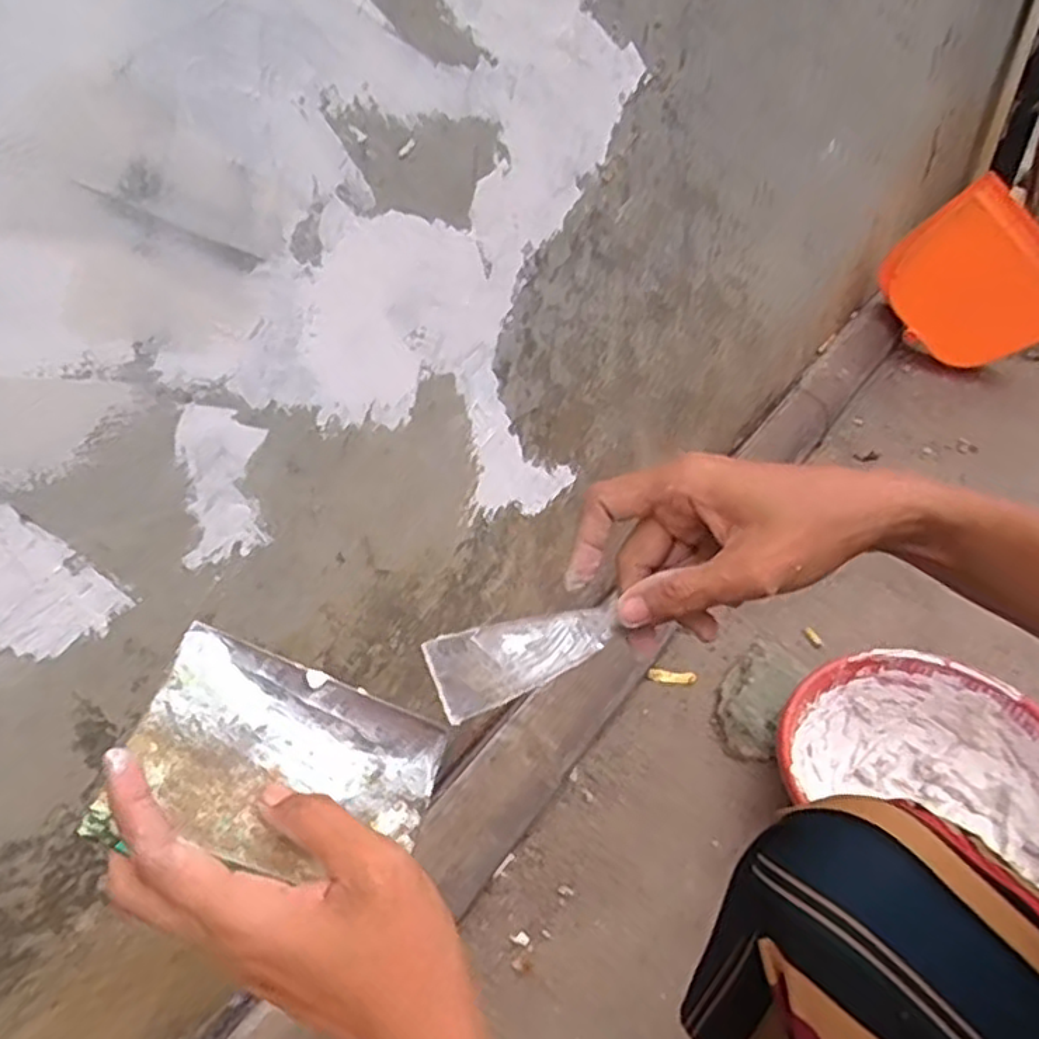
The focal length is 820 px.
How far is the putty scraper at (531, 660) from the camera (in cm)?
35.1
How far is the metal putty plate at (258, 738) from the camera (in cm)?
32.7
